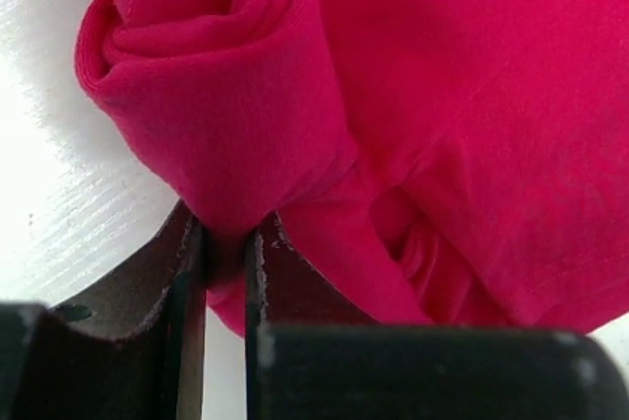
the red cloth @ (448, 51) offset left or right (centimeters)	right 5.9
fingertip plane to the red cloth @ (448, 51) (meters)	0.042
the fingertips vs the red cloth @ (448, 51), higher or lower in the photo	lower
